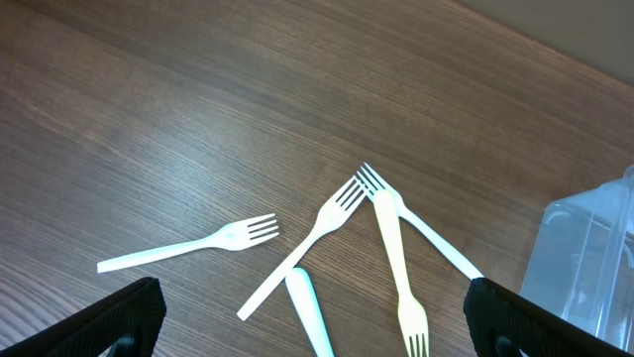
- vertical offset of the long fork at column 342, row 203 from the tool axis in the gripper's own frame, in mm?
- down by 95 mm
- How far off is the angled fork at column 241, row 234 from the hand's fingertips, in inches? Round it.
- 9 in
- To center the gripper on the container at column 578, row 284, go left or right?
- right
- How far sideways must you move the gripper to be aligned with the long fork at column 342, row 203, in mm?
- right by 26 mm
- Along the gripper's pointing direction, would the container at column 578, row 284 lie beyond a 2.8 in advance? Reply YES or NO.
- YES
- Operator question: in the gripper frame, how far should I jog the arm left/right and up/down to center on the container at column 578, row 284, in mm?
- right by 215 mm, down by 120 mm
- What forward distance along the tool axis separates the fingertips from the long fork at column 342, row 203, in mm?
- 213 mm
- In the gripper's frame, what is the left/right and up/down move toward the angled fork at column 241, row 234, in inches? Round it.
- left by 3 in, down by 4 in
